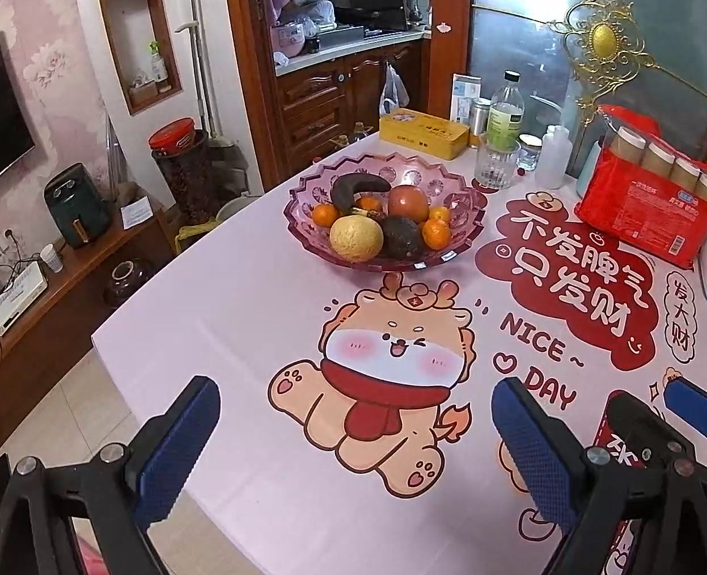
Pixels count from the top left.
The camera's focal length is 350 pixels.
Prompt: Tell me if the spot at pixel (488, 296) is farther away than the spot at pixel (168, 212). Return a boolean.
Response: False

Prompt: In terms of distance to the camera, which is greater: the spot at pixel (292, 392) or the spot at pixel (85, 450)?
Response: I think the spot at pixel (85, 450).

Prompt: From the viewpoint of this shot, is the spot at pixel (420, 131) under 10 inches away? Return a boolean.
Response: False

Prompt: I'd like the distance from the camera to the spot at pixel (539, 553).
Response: Estimated at 9.1 inches.

